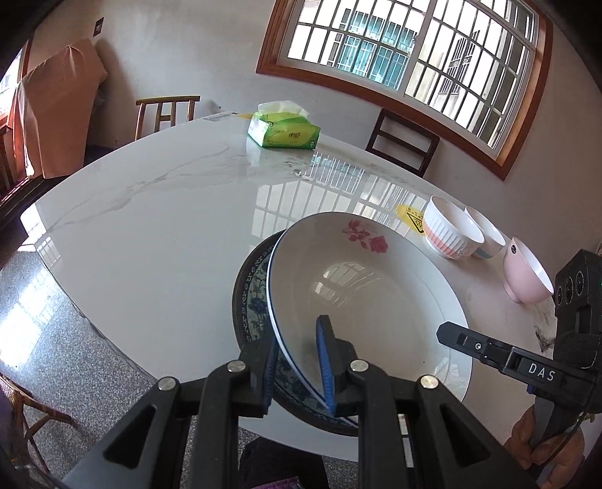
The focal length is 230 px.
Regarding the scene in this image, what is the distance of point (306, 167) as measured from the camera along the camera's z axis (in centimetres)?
40.3

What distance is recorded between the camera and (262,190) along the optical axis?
0.31m

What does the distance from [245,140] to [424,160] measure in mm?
986

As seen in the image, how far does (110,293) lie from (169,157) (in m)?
0.28

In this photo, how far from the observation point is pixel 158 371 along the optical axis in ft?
0.42

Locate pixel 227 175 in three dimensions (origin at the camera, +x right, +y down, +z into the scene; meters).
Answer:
(-0.105, -0.127, 0.321)

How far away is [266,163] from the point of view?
37.9cm

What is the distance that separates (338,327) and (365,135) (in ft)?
3.85

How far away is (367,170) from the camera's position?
486 millimetres

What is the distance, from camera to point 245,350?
3.55 inches

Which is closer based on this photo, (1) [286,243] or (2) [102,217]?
(1) [286,243]

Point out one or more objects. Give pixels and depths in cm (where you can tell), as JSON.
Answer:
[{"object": "blue-and-white plate", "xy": [253, 301], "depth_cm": 15.7}, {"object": "white rose-patterned plate", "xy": [369, 297], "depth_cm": 17.8}, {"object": "green tissue pack", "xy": [284, 130], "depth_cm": 41.6}, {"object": "pink bowl", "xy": [527, 271]}]

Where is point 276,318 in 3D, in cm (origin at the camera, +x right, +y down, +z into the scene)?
(-1.0, 3.0, 11.5)

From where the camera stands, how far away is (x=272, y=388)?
0.08 meters

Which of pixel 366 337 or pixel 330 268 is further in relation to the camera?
pixel 330 268

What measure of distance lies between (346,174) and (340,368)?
419 millimetres

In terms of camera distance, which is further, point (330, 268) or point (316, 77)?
point (316, 77)

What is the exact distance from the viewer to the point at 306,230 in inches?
6.56
